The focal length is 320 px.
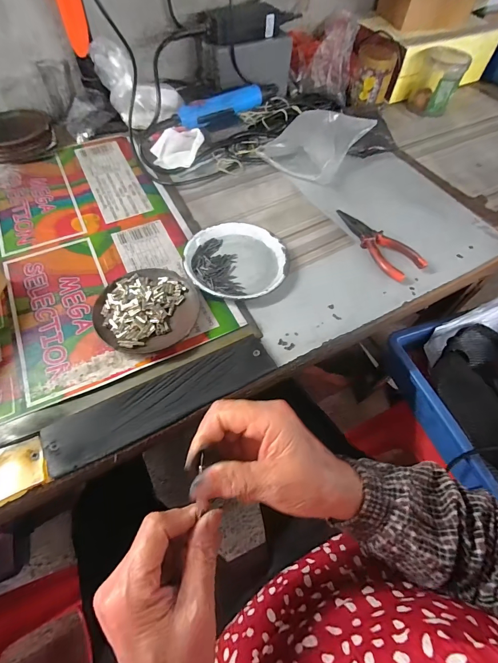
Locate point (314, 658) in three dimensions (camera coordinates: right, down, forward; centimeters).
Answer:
(4.6, 23.0, 22.8)

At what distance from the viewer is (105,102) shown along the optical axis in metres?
0.557

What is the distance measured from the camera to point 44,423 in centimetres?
30.5

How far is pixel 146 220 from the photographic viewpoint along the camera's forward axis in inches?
18.61

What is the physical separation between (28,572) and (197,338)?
82.1 cm

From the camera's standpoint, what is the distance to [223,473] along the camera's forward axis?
0.204 m

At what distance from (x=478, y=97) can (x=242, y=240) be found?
77.9 cm

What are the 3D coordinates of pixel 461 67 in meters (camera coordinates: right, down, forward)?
(0.416, -0.519, 0.637)

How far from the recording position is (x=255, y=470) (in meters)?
0.211

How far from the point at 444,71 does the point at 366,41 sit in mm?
174

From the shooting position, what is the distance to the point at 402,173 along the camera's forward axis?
56.5 cm

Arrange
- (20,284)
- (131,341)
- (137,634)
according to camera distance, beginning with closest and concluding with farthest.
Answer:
(137,634) → (131,341) → (20,284)

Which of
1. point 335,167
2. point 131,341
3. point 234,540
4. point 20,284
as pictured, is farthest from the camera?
point 234,540

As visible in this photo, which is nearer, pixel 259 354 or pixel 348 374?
pixel 259 354

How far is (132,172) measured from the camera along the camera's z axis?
0.529 metres

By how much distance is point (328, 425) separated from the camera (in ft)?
1.847

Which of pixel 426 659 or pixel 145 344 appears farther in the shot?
pixel 145 344

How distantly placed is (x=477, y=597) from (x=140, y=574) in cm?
26.3

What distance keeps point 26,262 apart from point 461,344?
24.76 inches

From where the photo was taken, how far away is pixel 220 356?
0.351 metres

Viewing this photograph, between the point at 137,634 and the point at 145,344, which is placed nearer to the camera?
the point at 137,634

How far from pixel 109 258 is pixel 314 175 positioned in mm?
343

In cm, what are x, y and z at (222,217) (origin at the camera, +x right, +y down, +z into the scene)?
(-4.0, -17.1, 48.6)
